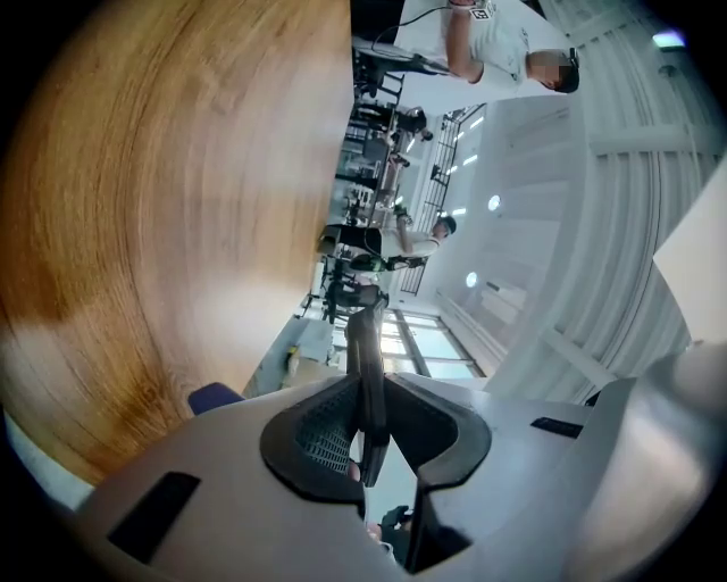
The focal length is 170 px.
Q1. Based on this photo, what's the distance between pixel 510,340 and pixel 481,182?
a. 10.4 feet
b. 18.1 feet
c. 6.0 feet
A1. b

Q2. Tell me the distance from the viewpoint to pixel 502,376.
a. 2.2 feet
b. 6.8 feet
c. 4.7 feet
d. 3.2 feet
A2. c

Q3. How far does the camera sit from pixel 510,340?
a. 21.7 feet
b. 12.0 feet
A3. b

Q4. Tell me the distance from the viewpoint to pixel 481,182.
a. 6.1 feet
b. 10.1 feet
c. 3.7 feet
d. 16.7 feet
A4. d

Q5. Depth to pixel 523,223, please.
a. 42.7 feet
b. 23.6 feet
c. 13.0 feet
d. 7.2 feet
A5. c

Q6. Pixel 340,263 or pixel 467,347, which one's closer?
a. pixel 467,347
b. pixel 340,263
A6. b

